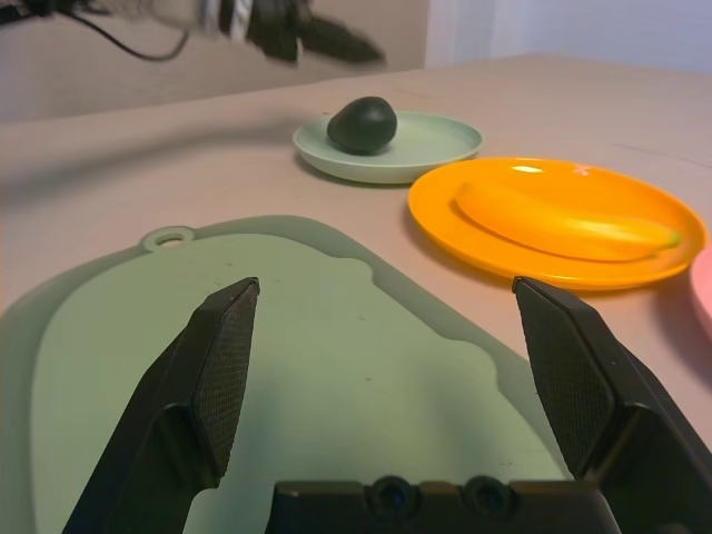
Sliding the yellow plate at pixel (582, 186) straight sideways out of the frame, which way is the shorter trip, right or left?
right
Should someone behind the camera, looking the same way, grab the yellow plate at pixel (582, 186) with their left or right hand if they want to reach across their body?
left
